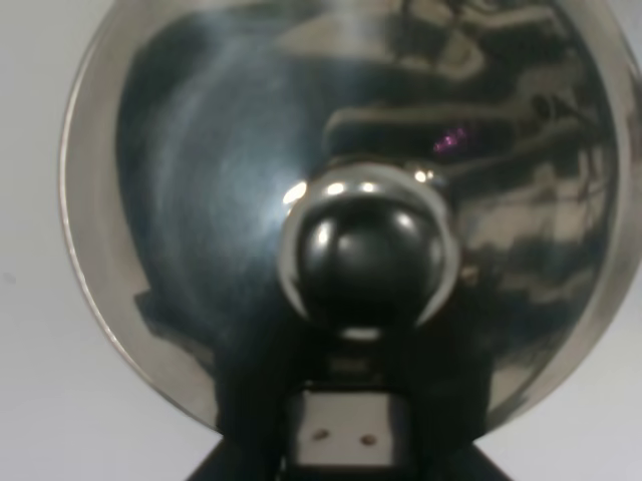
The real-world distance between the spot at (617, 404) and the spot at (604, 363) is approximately 1.7cm.
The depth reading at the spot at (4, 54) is 21.9cm.
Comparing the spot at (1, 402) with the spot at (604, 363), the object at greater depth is the spot at (1, 402).
